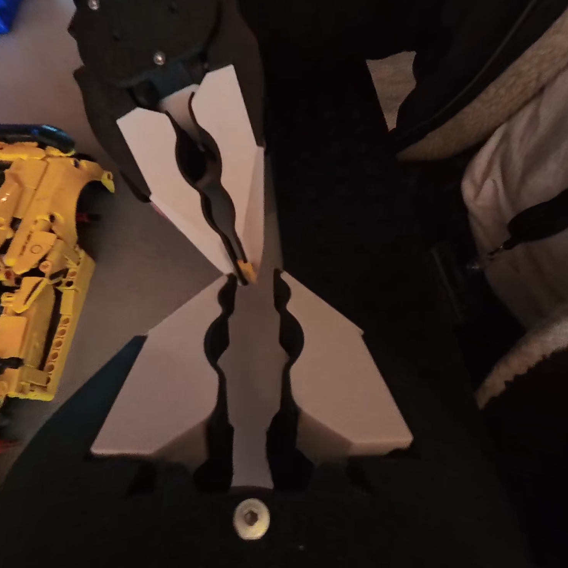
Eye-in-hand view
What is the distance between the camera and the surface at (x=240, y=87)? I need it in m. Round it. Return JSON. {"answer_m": 0.15}
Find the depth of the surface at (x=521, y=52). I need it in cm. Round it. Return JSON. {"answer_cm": 22}
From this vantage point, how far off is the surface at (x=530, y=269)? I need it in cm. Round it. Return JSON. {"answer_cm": 21}
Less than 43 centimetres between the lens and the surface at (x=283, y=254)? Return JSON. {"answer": true}
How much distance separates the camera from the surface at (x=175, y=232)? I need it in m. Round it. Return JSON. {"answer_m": 0.24}
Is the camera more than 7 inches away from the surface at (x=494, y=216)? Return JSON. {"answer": true}
